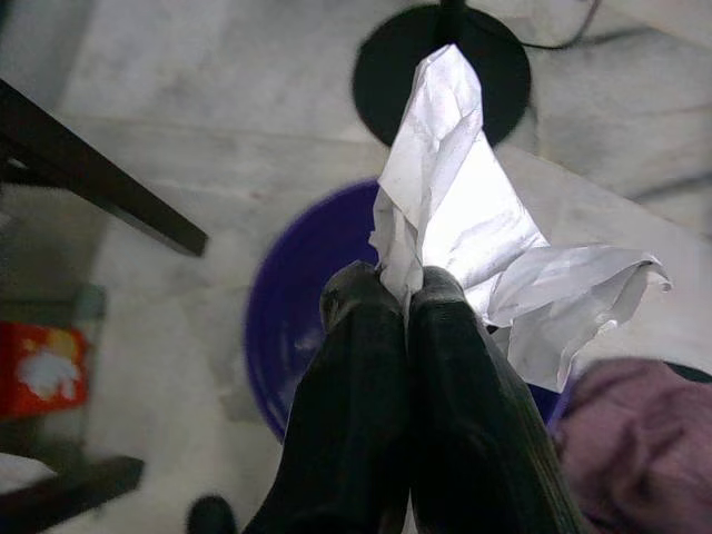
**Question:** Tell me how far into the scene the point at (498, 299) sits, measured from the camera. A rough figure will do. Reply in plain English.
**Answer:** The point at (498, 299) sits 12 centimeters from the camera.

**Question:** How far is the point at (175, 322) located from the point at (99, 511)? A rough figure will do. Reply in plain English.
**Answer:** Straight-line distance, the point at (175, 322) to the point at (99, 511): 27 centimeters.

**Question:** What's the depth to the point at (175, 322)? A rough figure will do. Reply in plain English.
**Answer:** The camera is separated from the point at (175, 322) by 68 centimeters.

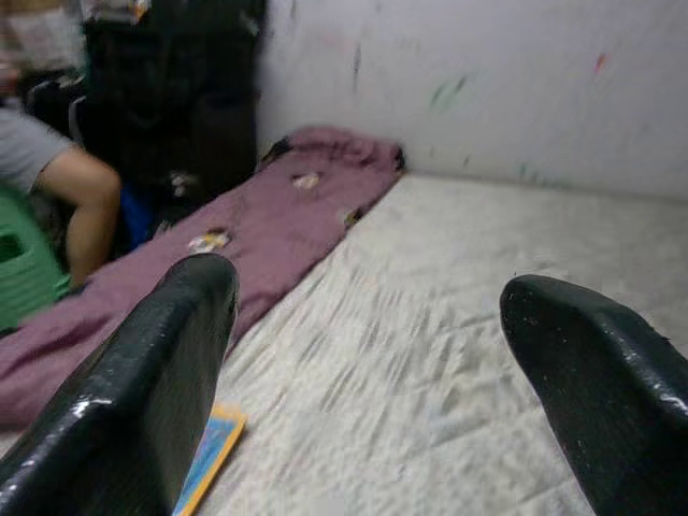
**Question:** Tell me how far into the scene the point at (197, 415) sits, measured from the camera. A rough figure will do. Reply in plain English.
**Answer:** The point at (197, 415) sits 8 centimeters from the camera.

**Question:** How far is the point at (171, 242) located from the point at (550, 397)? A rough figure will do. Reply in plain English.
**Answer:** Straight-line distance, the point at (171, 242) to the point at (550, 397): 103 centimeters.

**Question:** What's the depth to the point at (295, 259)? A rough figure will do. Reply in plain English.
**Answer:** The camera is separated from the point at (295, 259) by 93 centimeters.

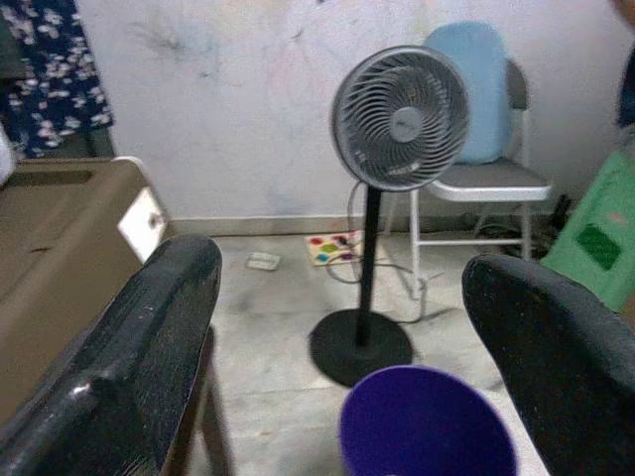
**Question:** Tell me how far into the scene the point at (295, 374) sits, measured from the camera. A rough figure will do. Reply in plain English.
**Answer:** The point at (295, 374) sits 105 centimeters from the camera.

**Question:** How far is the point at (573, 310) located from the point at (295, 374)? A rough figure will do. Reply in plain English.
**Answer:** Straight-line distance, the point at (573, 310) to the point at (295, 374): 104 centimeters.

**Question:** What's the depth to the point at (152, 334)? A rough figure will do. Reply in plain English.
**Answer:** The camera is separated from the point at (152, 334) by 6 centimeters.

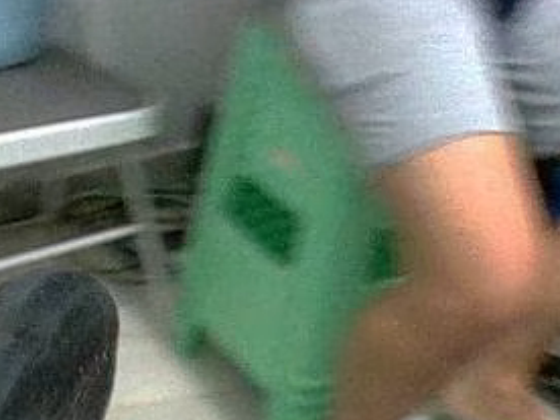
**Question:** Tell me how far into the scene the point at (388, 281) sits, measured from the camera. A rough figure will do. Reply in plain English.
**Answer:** The point at (388, 281) sits 100 centimeters from the camera.

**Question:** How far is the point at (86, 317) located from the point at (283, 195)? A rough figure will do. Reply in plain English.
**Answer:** Straight-line distance, the point at (86, 317) to the point at (283, 195): 91 centimeters.

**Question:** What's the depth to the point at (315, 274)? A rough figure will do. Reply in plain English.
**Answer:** The camera is separated from the point at (315, 274) by 97 centimeters.

